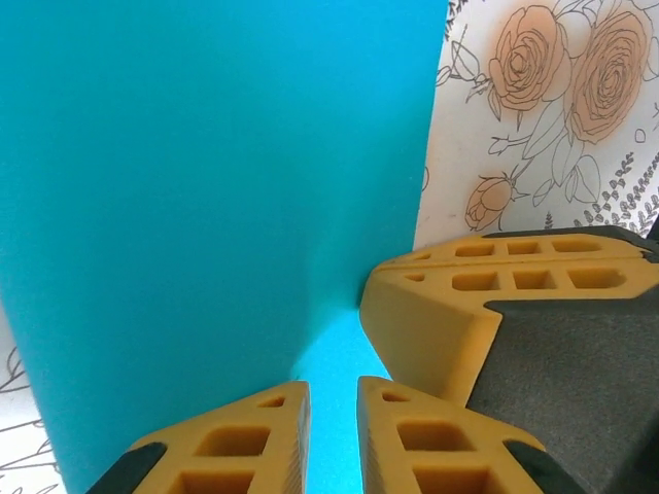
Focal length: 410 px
Give me the range from the camera to the spot at pixel (634, 190). Answer in centimeters. Just the number.
=> 16.3
In this image, which is closer: the spot at pixel (611, 109) or the spot at pixel (372, 395)?
=> spot at pixel (372, 395)
I'd like the distance from the camera to the spot at pixel (524, 164). Answer in centimeters. Just the number.
=> 12.4
